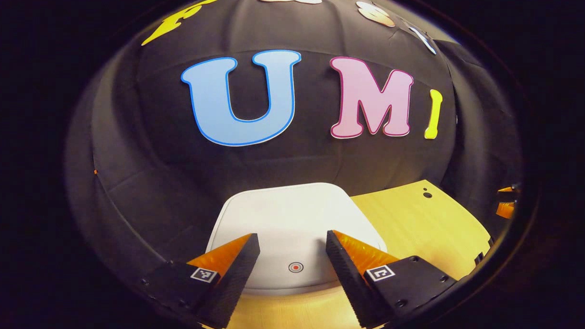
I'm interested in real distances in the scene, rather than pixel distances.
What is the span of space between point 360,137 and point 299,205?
387 mm

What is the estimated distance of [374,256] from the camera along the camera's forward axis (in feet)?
0.27

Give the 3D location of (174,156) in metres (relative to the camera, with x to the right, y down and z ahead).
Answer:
(-0.397, -0.036, 0.407)

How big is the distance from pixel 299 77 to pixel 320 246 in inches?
17.14

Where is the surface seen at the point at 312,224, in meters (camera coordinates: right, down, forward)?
(0.027, 0.090, 0.187)

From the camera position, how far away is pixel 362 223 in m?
0.17

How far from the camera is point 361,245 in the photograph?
0.10m

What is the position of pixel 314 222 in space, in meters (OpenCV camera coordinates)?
(0.030, 0.088, 0.190)

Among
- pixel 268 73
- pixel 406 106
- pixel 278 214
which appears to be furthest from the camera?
pixel 406 106

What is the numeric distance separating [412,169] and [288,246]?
2.640 feet

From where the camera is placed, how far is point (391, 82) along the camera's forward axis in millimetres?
370

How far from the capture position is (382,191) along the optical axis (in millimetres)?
681

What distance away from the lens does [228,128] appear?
1.298 ft

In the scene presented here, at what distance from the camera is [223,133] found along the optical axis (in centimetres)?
40.1

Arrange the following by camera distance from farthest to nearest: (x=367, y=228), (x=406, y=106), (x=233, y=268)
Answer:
1. (x=406, y=106)
2. (x=367, y=228)
3. (x=233, y=268)

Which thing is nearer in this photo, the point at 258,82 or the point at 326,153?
the point at 258,82

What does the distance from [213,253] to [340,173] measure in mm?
545

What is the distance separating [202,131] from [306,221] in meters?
0.39

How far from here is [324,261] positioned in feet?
0.42

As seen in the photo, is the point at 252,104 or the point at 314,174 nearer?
the point at 252,104

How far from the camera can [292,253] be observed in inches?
5.62

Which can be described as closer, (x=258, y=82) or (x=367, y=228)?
(x=367, y=228)

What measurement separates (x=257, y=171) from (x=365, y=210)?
48.0cm
